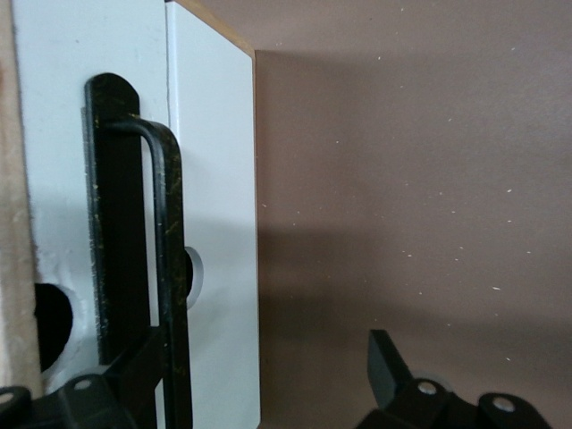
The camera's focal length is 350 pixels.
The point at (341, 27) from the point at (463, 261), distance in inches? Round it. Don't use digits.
eight inches

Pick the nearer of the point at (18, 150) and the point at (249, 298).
the point at (18, 150)

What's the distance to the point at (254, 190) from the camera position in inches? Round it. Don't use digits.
twelve inches

